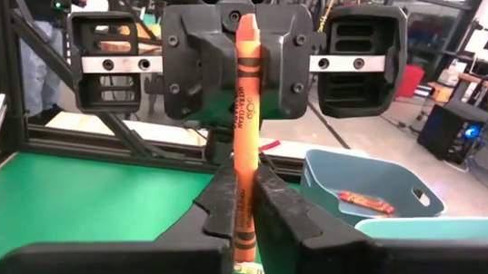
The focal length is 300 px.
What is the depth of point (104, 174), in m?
0.50
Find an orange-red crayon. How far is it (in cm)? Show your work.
Pixel: (244, 107)
Endpoints: (243, 261), (248, 15)
Apparent size = sqrt((248 - 243)**2 + (261 - 15)**2) = 246 px
Actual size ~ 8.3 cm
Distance from the camera = focal length * actual size / apparent size = 300 * 8.3 / 246 = 10.1 cm
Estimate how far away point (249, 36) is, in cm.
9.5
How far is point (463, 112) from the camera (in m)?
2.90
